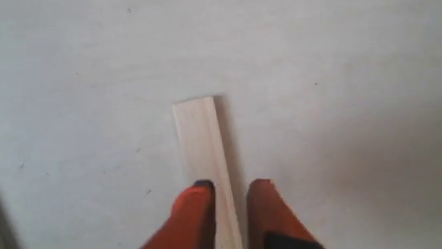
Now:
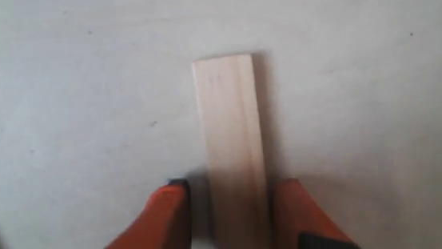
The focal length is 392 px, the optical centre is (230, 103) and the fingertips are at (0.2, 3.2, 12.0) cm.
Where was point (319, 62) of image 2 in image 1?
[257, 101]
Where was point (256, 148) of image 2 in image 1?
[219, 162]
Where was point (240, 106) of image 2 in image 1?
[208, 133]
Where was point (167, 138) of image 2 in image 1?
[150, 160]
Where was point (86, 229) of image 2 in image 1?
[88, 232]
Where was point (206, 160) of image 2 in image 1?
[186, 174]
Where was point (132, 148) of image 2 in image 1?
[123, 168]
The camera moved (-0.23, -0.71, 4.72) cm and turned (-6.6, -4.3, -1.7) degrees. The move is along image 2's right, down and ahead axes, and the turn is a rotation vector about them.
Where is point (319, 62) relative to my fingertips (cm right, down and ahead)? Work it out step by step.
Match in image 1: (257, 101)
Lens distortion: small
Corrected for the turn = (257, 101) rotated by (6.6, 4.3, 1.7) degrees = (288, 57)
Parallax in x = 288 - 319 = -31 px
Pixels from centre = 288 - 230 = 58 px
Depth = (focal length * move right - pixels from centre * move ahead) / parallax = (392 * (-0.23) - 58 * 4.72) / (-31) = (-90.16 - 273.76) / (-31) = -363.92 / (-31) = 11.7 cm
Right of the camera = (x - centre x) * depth / focal length = (319 - 230) * 11.7 / 392 = 2.7 cm
Down from the camera = (y - centre y) * depth / focal length = (62 - 103) * 11.7 / 392 = -1.2 cm
Offset = (right, down, depth) - fingertips = (2.7, -1.2, 11.7) - (0.2, 3.2, 12.0) = (2.5, -4.4, -0.3) cm
Between the fingers? no
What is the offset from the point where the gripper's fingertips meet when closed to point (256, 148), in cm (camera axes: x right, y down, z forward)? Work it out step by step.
Match in image 1: (219, 162)
Lens distortion: small
Corrected for the turn = (219, 162) rotated by (6.6, 4.3, 1.7) degrees = (247, 117)
Parallax in y = 117 - 148 = -31 px
Pixels from centre = 117 - 103 = 14 px
Depth = (focal length * move down - pixels from centre * move ahead) / parallax = (392 * (-0.71) - 14 * 4.72) / (-31) = (-278.32 - 66.08) / (-31) = -344.4 / (-31) = 11.1 cm
Right of the camera = (x - centre x) * depth / focal length = (256 - 230) * 11.1 / 392 = 0.7 cm
Down from the camera = (y - centre y) * depth / focal length = (148 - 103) * 11.1 / 392 = 1.3 cm
Offset = (right, down, depth) - fingertips = (0.7, 1.3, 11.1) - (0.2, 3.2, 12.0) = (0.5, -1.9, -0.9) cm
Between the fingers? no
